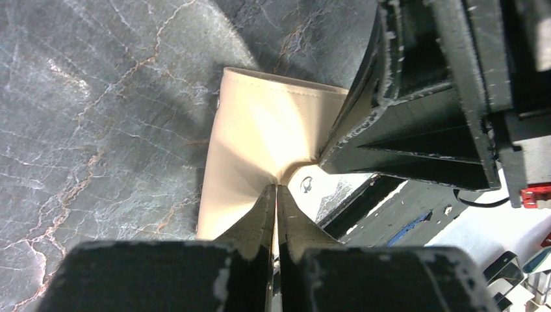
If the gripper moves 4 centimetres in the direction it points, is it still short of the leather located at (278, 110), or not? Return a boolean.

False

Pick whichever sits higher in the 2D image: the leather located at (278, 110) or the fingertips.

The leather located at (278, 110)

